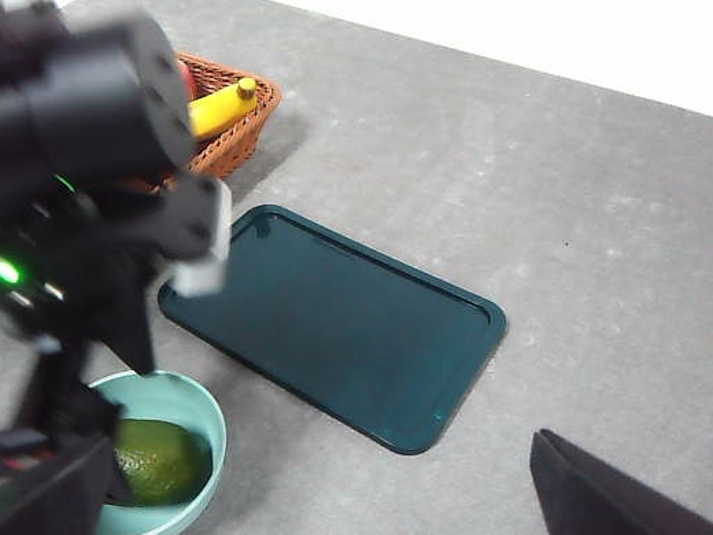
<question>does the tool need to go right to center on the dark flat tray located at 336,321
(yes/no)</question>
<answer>Yes.</answer>
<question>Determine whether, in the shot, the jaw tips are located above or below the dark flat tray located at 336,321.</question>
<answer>Below.</answer>
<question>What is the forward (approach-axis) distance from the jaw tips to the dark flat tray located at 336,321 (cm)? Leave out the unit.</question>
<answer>37.2</answer>
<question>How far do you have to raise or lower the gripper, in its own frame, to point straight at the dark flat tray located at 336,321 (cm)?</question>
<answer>13.0 down</answer>
